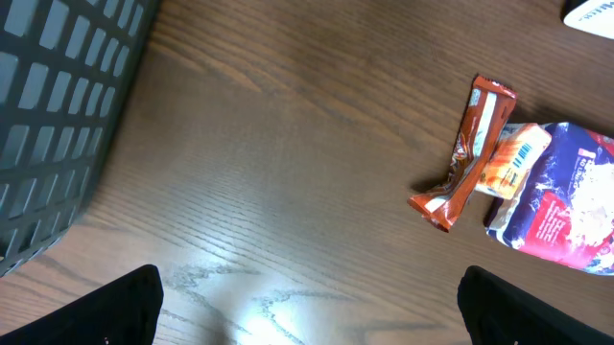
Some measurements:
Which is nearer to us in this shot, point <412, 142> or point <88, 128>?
Point <88, 128>

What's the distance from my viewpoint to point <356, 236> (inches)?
About 13.7 inches

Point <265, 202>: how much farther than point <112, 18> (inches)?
About 3.9 inches

